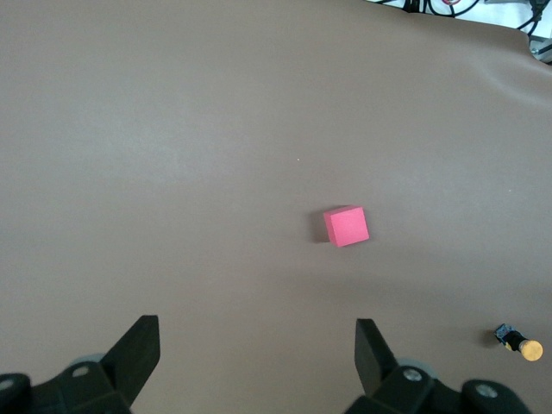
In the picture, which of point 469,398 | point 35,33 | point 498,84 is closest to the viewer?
point 469,398

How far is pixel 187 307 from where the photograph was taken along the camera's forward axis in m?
0.64

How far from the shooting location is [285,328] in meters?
0.66

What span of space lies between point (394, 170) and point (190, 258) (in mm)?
430

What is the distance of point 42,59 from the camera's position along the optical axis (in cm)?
59.6

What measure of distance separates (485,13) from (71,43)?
0.79m

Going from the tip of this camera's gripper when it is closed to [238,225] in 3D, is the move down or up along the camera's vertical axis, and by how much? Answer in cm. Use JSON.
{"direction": "up", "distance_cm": 3.4}

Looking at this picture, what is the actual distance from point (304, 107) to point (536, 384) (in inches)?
29.65

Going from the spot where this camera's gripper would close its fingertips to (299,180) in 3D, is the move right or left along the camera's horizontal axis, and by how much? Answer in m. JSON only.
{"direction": "right", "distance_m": 0.050}

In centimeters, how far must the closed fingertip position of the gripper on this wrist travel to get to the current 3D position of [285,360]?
55.0

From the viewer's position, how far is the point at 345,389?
67.2cm

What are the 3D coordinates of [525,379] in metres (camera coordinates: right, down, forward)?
(0.520, 0.356, 0.699)

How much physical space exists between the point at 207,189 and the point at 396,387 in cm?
56.5

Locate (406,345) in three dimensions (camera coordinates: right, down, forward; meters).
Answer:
(0.260, 0.274, 0.676)

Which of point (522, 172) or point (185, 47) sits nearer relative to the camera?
point (185, 47)

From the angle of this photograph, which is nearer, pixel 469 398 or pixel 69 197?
pixel 469 398

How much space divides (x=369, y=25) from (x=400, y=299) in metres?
0.54

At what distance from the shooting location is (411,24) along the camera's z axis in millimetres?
633

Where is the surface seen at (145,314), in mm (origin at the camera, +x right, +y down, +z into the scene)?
(-256, 199, 637)

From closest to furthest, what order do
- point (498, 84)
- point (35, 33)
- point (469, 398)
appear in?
1. point (469, 398)
2. point (35, 33)
3. point (498, 84)

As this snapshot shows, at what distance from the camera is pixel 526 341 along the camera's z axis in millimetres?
615

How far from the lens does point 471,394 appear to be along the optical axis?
95 mm

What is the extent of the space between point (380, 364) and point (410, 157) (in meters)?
0.60

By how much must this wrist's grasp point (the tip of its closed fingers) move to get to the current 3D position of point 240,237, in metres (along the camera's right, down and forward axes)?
(-0.063, -0.011, 0.475)

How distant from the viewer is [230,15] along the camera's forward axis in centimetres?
61.2

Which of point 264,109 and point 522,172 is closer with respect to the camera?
point 264,109

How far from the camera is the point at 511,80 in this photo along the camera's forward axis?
65.1 centimetres
